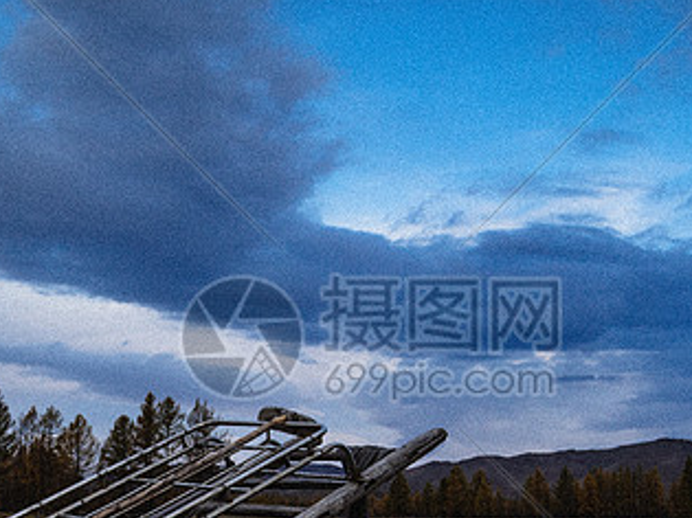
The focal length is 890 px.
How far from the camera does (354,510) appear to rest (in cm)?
757

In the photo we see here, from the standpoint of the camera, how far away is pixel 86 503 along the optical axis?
8086mm

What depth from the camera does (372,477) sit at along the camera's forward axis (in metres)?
7.36

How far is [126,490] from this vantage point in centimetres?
897
